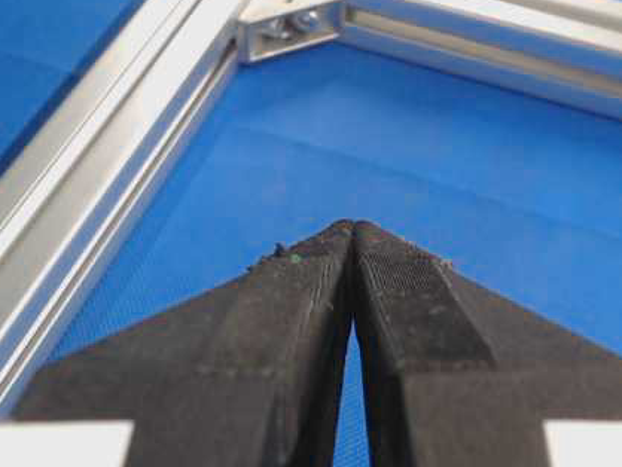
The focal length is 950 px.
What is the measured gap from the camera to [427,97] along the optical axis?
335 millimetres

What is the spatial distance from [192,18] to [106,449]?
0.262 metres

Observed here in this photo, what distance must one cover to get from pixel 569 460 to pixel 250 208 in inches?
9.33

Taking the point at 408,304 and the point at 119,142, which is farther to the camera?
the point at 119,142

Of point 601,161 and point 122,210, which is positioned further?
point 601,161

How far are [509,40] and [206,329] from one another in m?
0.259

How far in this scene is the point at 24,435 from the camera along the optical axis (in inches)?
2.71

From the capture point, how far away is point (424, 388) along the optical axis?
7.2 cm

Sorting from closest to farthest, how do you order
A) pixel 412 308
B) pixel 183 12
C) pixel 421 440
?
pixel 421 440, pixel 412 308, pixel 183 12

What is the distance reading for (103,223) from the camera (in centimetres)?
27.1

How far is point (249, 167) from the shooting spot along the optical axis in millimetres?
309

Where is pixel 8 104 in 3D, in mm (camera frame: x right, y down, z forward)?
(-102, -44, 322)

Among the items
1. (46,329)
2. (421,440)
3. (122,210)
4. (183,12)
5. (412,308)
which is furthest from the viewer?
(183,12)

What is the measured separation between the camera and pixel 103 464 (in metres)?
0.066

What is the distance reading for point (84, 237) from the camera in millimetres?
258

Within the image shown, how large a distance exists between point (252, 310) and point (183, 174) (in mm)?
212

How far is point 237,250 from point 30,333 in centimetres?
6.8

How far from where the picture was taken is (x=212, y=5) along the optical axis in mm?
317

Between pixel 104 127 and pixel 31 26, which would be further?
pixel 31 26

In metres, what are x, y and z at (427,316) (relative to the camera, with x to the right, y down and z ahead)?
(0.012, 0.008, 0.096)

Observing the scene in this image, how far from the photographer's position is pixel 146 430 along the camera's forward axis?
69mm

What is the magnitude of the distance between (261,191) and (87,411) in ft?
0.765

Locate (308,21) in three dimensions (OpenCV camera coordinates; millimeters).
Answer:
(-1, -75, 334)
